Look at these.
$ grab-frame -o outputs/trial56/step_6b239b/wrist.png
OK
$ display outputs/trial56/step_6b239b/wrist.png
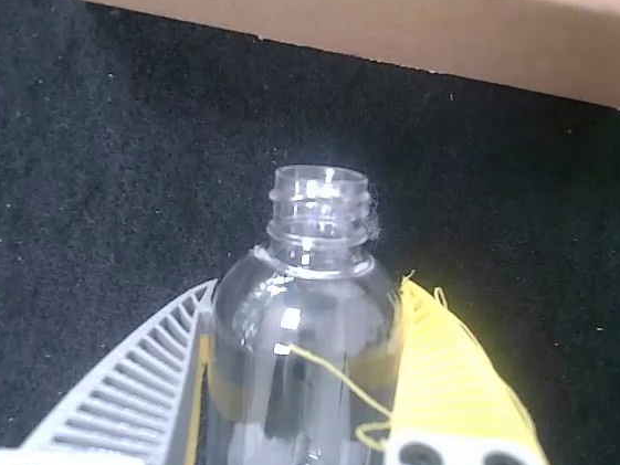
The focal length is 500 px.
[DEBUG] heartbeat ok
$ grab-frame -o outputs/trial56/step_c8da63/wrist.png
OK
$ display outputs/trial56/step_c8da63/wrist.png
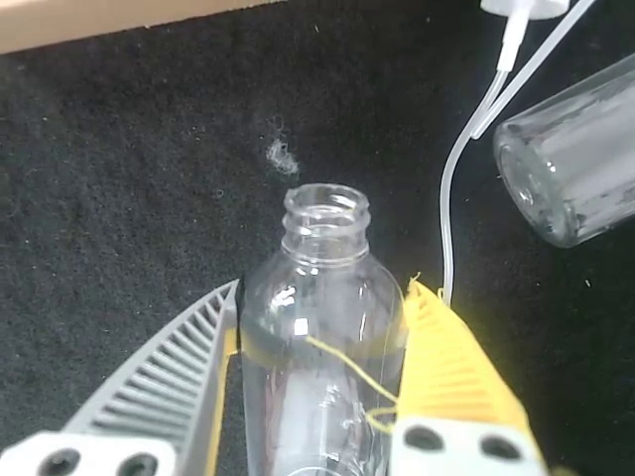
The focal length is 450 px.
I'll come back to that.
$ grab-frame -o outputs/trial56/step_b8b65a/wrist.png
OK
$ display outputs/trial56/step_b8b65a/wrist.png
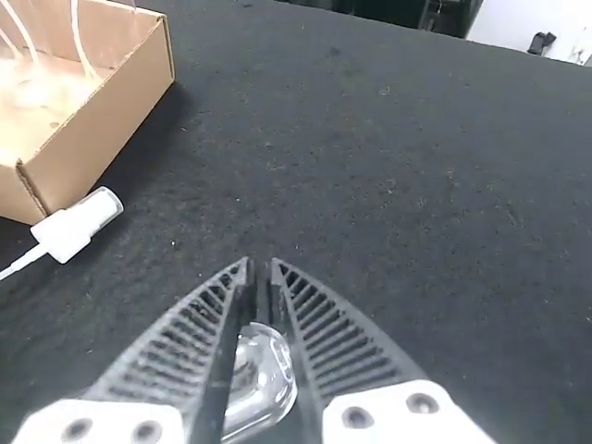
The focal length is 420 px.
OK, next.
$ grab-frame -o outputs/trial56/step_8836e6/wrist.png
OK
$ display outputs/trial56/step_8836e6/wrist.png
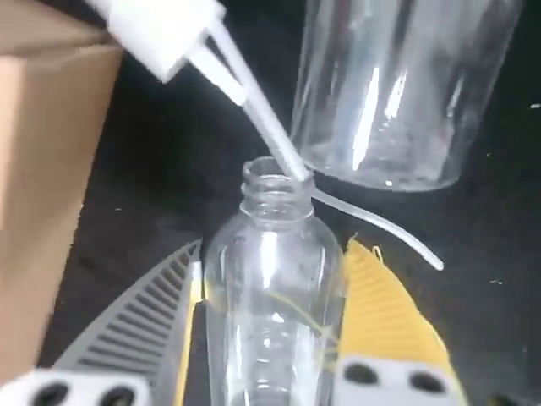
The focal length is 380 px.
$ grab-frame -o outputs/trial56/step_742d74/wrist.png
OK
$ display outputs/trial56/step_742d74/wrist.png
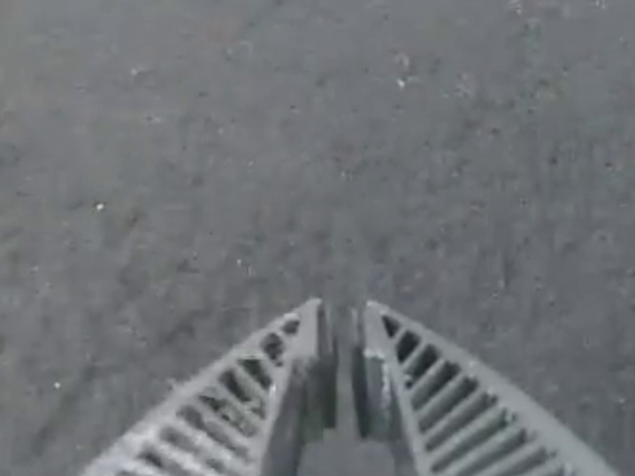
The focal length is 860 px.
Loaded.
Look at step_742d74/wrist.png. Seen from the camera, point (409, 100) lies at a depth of 25.2 cm.
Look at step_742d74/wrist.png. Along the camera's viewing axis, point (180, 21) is 29.2 cm out.
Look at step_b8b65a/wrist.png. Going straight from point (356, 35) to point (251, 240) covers 22.9 cm.
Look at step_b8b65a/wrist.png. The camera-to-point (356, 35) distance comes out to 36.1 cm.
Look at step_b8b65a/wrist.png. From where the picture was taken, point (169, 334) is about 10.0 cm away.
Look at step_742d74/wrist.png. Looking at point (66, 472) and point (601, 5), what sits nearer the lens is point (66, 472).
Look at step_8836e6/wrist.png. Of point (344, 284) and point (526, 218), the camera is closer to point (344, 284).
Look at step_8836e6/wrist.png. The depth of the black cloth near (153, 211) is 16.2 cm.
